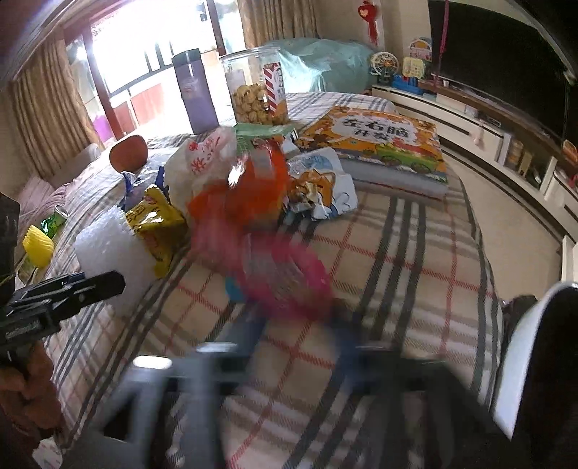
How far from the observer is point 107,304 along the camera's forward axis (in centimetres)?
12.8

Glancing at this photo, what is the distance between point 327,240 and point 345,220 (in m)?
0.023

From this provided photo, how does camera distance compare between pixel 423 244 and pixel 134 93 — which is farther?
pixel 134 93

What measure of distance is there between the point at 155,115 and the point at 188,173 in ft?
11.928

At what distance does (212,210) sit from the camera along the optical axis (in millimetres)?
146

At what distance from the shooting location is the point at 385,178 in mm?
181

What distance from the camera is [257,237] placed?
13.5 cm

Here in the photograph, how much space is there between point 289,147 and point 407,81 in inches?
71.36

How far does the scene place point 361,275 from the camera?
0.132 meters

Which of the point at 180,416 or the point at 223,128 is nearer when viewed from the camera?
the point at 180,416

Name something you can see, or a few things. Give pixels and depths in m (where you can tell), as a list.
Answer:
- yellow foam net (38, 246)
- pink wrapper (281, 273): 0.123 m
- picture book (379, 141): 0.209 m
- white-rimmed bin (523, 342)

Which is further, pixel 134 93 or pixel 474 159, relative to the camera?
pixel 134 93

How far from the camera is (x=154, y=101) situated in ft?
7.636

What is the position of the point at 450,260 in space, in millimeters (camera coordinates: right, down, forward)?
(107, 9, 125)

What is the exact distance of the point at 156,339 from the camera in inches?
4.96

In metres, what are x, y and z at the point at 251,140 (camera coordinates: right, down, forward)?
(-0.047, -0.119, 0.223)

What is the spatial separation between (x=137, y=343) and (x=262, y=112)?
35.1 centimetres

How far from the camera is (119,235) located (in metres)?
0.129
